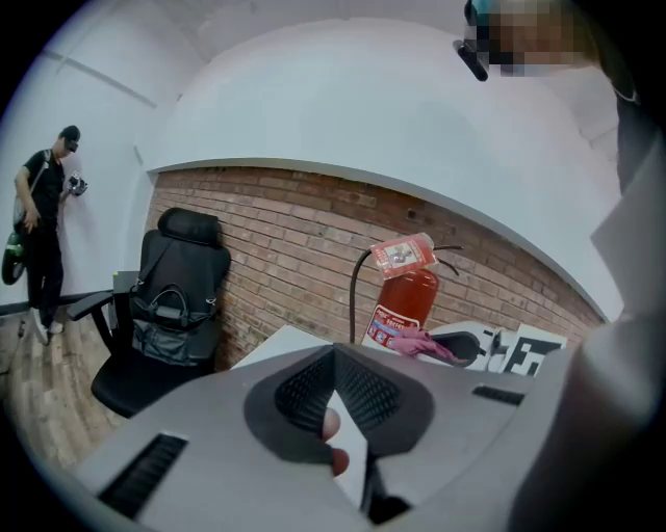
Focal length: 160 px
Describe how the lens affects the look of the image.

The wide-angle lens bends straight lines into curves and leaves the corners dark.

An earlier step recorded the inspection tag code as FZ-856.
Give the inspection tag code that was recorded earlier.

FZ-856

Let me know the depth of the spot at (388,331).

Somewhere near 32.4 cm.

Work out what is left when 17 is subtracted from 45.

Subtracting 17 from 45 leaves 28.

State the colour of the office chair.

The office chair is black.

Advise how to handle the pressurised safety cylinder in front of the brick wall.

Keep it upright, don't drop it

